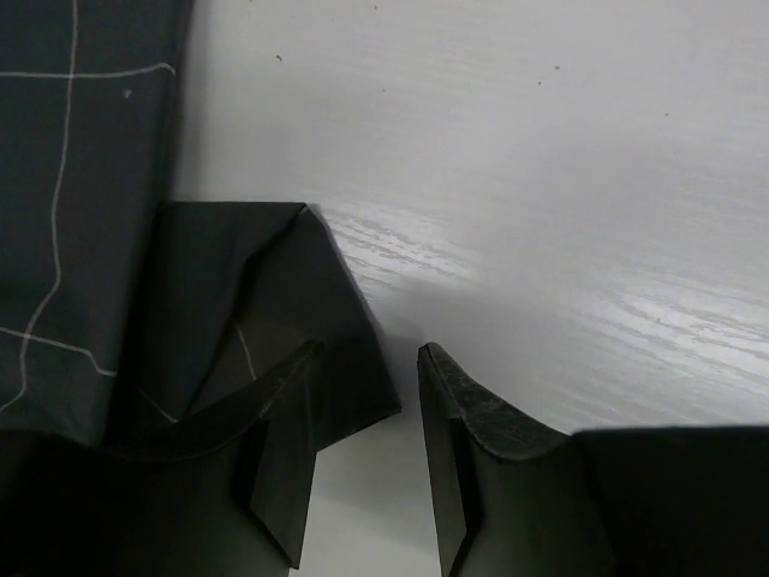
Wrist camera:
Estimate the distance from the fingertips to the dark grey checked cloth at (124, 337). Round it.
8 cm.
